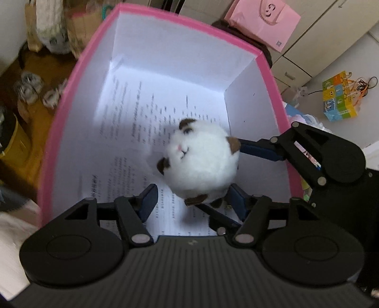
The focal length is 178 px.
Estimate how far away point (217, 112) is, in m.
0.28
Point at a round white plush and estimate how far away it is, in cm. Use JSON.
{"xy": [201, 161], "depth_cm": 13.7}
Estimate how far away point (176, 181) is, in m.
0.14
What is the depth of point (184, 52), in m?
0.22
